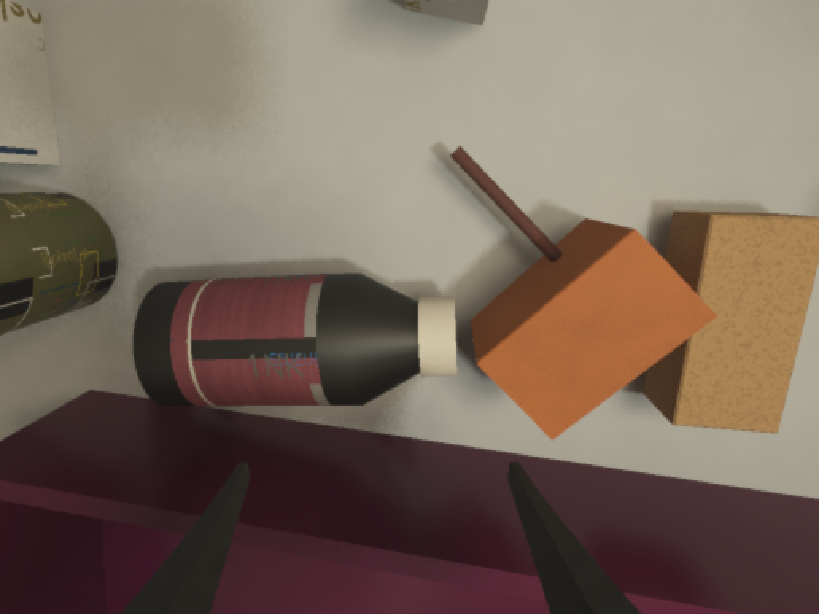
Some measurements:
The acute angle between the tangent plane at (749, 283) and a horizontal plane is 0°.
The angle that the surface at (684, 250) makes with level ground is 90°.
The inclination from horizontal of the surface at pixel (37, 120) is 90°.
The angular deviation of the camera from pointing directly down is 14°.
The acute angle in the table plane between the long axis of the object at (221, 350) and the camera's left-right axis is 3°.
